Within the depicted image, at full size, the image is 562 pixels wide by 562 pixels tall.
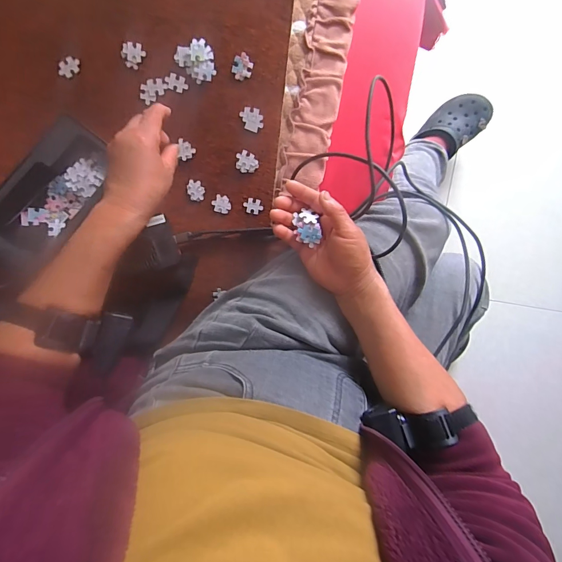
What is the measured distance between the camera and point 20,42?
0.43m

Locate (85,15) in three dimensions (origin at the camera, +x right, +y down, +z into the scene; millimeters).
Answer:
(-242, -328, 427)

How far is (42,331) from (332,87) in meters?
0.44

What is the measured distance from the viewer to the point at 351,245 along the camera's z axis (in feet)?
1.27

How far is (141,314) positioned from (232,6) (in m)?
0.41

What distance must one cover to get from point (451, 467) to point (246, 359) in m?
0.23

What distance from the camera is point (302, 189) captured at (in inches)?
16.70

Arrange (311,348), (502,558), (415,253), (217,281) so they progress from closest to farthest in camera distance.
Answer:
(502,558)
(311,348)
(415,253)
(217,281)

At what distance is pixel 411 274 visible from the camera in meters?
0.47

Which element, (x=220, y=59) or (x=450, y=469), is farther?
(x=220, y=59)

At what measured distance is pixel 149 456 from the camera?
238mm

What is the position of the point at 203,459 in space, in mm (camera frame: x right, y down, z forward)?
(-55, 126, 244)

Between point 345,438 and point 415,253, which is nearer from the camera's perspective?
point 345,438

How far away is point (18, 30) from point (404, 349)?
60.2 centimetres

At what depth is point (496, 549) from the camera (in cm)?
25.9

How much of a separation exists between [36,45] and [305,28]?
341 millimetres

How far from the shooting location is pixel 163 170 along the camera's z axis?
388mm

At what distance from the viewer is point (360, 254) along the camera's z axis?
0.39 m

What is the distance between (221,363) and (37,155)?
33.5 cm

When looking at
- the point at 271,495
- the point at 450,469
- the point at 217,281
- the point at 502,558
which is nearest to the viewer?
the point at 271,495

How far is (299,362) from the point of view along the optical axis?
39.4 centimetres

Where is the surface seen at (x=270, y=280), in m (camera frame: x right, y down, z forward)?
(-0.014, -0.001, 0.446)
